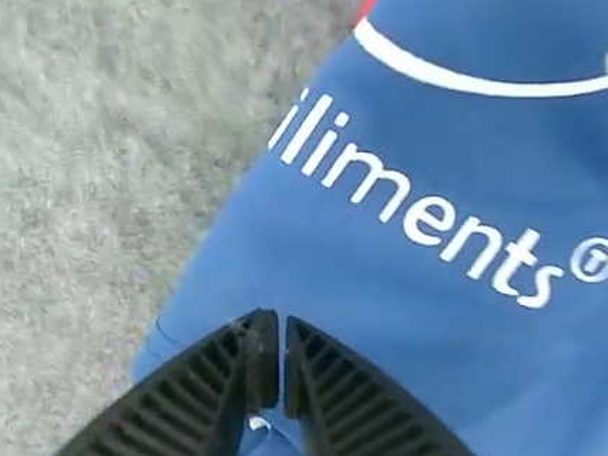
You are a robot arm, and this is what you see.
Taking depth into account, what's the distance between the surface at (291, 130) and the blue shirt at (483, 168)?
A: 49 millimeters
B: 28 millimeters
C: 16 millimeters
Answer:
A: 49 millimeters
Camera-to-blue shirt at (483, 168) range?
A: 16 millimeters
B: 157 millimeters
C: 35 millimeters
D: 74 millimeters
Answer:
B: 157 millimeters
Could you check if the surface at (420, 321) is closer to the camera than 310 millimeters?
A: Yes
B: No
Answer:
A: Yes
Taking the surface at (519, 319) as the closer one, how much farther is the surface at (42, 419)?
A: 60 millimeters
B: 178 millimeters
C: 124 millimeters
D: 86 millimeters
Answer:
D: 86 millimeters
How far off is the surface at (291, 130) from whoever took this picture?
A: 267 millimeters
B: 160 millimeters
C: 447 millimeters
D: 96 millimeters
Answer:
B: 160 millimeters
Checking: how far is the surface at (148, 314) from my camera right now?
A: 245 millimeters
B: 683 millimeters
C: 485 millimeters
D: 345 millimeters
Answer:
A: 245 millimeters
